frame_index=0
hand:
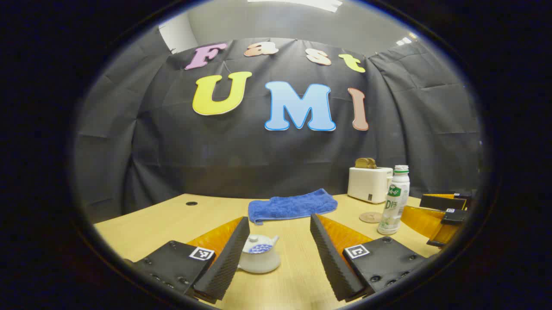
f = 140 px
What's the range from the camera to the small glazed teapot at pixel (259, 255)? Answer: 0.168 meters
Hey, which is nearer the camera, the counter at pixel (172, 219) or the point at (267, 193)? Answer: the counter at pixel (172, 219)
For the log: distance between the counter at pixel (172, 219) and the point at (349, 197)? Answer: 0.790 meters
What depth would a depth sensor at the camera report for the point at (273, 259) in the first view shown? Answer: 0.186 meters
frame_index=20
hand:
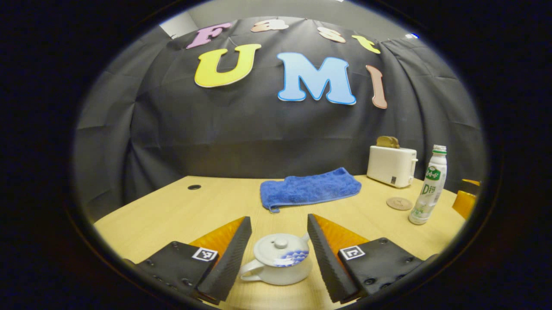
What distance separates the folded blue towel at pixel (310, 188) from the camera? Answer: 0.427 meters
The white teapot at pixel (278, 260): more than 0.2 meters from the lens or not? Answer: no
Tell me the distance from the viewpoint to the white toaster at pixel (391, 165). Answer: 0.418 meters
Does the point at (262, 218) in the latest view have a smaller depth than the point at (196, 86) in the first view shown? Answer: yes
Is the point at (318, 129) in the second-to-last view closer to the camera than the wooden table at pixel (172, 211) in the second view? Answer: no
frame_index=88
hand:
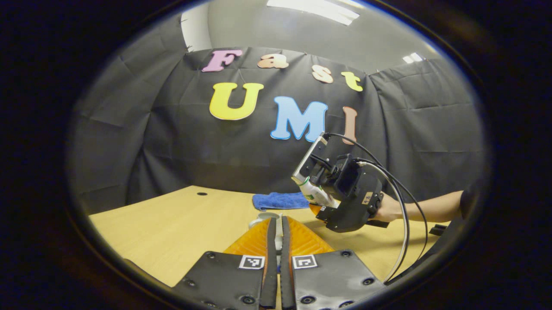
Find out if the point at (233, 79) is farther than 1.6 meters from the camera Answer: no
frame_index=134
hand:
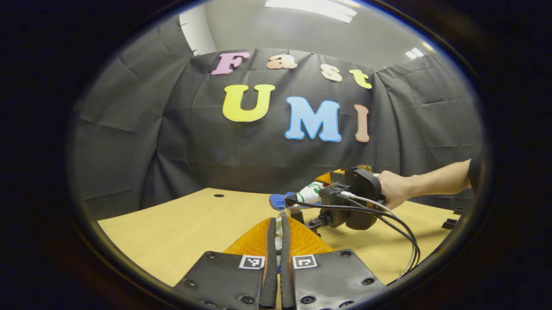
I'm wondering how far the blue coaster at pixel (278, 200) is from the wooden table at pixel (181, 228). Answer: 0.448 meters
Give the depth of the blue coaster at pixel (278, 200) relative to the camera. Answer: 0.625 meters
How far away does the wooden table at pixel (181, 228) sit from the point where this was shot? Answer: 0.273 meters
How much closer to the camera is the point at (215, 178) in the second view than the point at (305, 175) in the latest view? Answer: 0.213 meters
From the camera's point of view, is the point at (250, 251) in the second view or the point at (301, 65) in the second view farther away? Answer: the point at (301, 65) in the second view
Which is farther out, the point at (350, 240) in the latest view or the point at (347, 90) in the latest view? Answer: the point at (347, 90) in the latest view
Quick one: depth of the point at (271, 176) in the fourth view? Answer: 0.830 meters
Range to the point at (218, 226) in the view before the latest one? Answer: 0.343 meters
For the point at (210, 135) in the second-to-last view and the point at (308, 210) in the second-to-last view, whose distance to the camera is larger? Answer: the point at (210, 135) in the second-to-last view
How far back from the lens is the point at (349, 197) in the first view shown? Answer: 0.630 meters
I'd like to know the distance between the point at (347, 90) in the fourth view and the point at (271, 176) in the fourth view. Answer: 0.929 meters
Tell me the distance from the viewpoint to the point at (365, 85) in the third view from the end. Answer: 0.527 meters
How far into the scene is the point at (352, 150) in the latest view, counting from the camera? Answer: 0.857 meters
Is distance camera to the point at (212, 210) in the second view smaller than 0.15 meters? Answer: no
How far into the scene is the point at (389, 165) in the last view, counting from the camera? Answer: 0.855 meters
